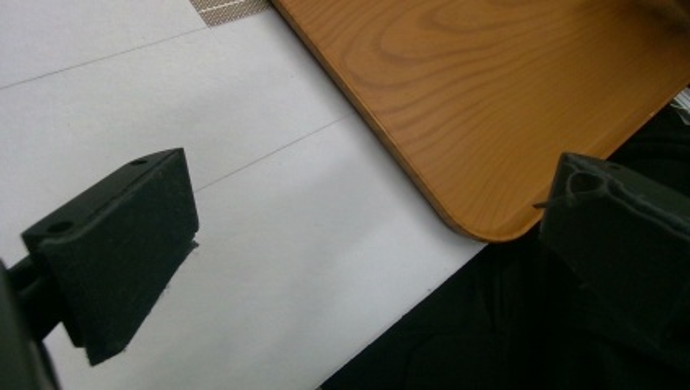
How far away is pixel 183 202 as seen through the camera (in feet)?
0.274

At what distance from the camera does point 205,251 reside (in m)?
0.162

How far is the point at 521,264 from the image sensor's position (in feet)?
0.700

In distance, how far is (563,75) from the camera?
26.5cm

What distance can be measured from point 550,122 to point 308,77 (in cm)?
16.9

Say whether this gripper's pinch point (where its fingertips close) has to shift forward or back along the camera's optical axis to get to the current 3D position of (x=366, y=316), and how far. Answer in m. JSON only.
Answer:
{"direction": "forward", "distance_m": 0.061}

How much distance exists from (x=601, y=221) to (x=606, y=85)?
27.0 cm

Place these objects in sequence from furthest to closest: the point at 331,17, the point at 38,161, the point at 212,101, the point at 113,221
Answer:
1. the point at 331,17
2. the point at 212,101
3. the point at 38,161
4. the point at 113,221

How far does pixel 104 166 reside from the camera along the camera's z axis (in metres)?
0.166

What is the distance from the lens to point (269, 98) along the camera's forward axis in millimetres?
203

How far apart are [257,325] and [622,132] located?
277 mm

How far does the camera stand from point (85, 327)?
58 millimetres

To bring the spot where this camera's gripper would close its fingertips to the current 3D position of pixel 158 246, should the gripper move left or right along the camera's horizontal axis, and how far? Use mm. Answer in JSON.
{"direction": "left", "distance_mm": 44}

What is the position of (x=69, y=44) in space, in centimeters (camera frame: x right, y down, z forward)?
(-14.6, -8.0, 18.5)

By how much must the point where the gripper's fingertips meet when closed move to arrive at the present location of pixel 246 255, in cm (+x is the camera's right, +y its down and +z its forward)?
(-5.1, 3.3, 5.8)

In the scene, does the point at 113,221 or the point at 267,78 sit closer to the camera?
the point at 113,221

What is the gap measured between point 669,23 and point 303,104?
36.3 centimetres

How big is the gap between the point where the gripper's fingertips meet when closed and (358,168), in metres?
0.092

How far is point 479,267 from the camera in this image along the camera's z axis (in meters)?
0.201

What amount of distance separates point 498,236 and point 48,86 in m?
0.244

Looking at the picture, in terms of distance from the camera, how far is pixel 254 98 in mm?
200

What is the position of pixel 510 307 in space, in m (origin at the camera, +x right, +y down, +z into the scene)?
(0.095, 0.065, 0.203)

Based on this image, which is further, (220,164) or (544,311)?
(544,311)

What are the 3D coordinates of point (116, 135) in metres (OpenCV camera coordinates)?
(-0.113, -0.029, 0.173)

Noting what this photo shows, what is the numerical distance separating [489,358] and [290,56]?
20.8 centimetres

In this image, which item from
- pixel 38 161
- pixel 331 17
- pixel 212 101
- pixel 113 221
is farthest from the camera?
pixel 331 17

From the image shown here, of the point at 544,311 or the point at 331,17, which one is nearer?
the point at 544,311
